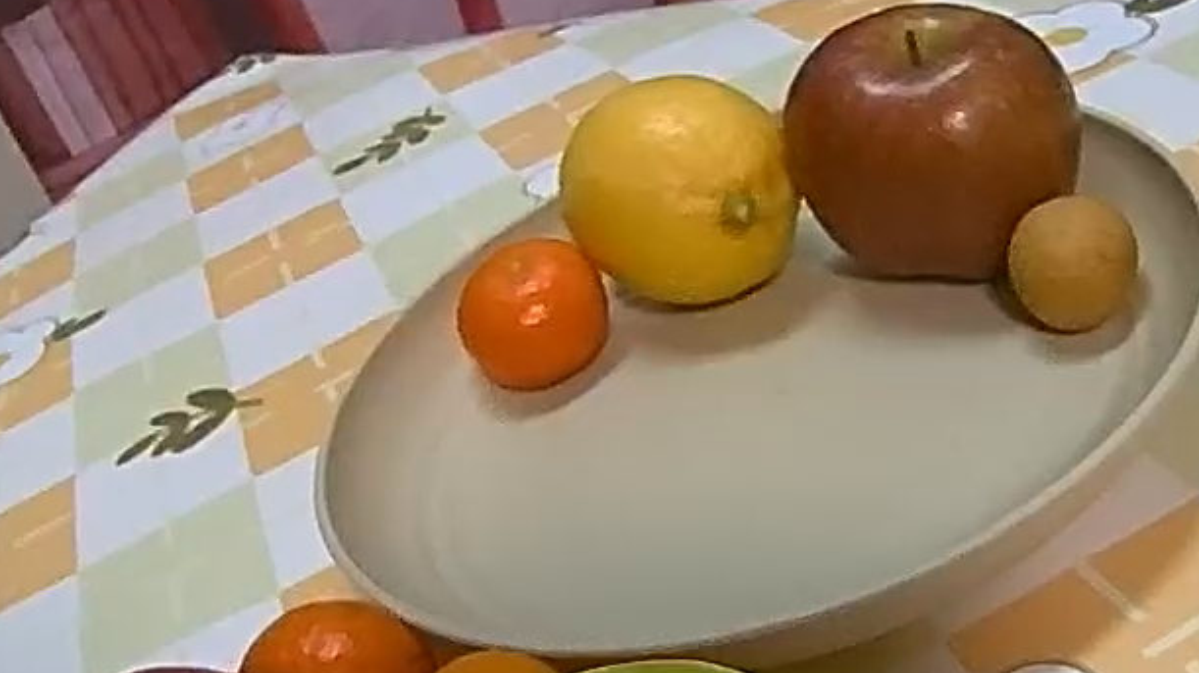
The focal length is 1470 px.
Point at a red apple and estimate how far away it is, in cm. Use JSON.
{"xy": [931, 124], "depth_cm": 29.8}
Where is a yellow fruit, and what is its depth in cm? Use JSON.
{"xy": [668, 187], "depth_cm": 32.7}
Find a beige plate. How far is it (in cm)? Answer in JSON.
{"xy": [787, 469], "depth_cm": 29.8}
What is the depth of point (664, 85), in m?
0.340
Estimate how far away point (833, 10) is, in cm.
51.2
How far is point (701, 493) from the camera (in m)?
0.301
